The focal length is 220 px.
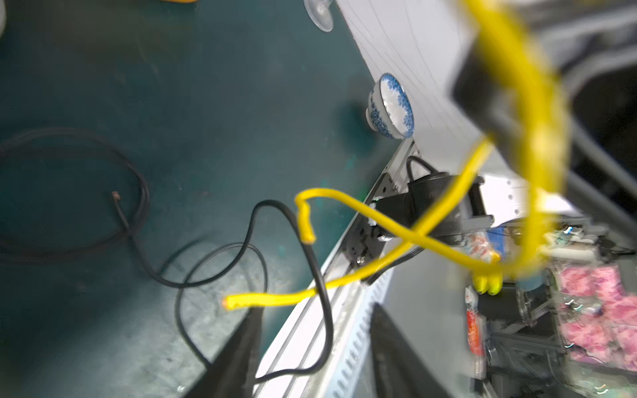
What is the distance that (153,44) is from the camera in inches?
7.93

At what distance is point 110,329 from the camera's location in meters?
0.15

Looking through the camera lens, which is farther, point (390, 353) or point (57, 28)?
point (57, 28)

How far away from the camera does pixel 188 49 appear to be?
22.2 centimetres

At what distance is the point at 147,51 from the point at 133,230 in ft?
0.48

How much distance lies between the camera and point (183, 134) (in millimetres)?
202

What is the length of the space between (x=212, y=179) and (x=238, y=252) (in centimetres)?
7.0

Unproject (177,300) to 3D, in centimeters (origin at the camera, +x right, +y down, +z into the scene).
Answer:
(-10.6, 8.0, 17.4)

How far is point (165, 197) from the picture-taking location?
18.3cm

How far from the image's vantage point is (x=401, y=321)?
36.7 cm

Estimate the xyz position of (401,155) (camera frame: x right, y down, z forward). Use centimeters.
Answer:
(19.9, -7.7, 51.0)

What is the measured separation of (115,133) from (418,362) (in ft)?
0.74

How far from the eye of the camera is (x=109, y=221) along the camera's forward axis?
15.7 cm

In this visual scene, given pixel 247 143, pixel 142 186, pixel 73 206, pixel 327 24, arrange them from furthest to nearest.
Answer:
pixel 327 24 → pixel 247 143 → pixel 142 186 → pixel 73 206

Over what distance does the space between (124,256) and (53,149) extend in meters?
0.08

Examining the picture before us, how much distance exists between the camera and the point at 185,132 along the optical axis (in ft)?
0.67

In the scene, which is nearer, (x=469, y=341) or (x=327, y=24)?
(x=327, y=24)

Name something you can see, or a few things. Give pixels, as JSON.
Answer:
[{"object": "thin black cable", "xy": [272, 204]}]
